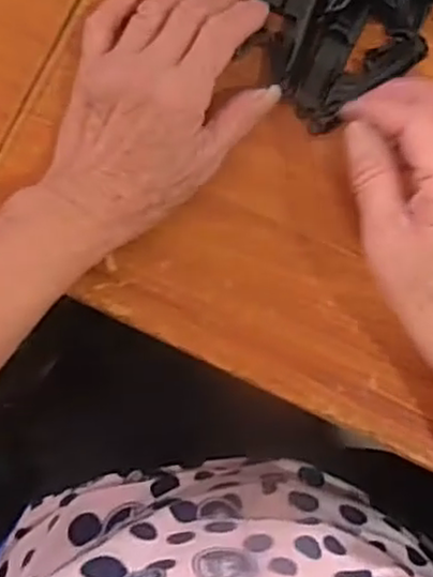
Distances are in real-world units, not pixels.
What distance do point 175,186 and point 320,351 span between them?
0.122m

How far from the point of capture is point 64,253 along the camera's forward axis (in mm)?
369

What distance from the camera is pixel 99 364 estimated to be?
74.1cm

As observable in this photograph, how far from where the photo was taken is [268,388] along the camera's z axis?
0.415m

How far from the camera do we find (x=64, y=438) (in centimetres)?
74.7

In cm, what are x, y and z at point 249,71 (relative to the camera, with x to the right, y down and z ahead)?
(1.9, -12.4, 41.3)

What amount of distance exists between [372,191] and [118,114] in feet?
0.440

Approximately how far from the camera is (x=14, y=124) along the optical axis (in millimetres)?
423

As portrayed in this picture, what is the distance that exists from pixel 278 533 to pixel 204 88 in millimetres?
229

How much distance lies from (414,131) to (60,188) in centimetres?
17.6

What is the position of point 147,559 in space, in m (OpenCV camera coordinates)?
(-0.031, 0.127, 0.366)

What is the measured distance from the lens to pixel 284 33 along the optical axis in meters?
0.408

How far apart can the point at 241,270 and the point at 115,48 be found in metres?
0.136

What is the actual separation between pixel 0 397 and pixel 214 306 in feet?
1.328

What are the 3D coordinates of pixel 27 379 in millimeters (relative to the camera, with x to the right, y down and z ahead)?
(-181, 86, 754)

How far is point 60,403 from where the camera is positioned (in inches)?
29.53

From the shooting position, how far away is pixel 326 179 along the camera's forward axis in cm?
40.2

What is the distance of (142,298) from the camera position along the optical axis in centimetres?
41.7
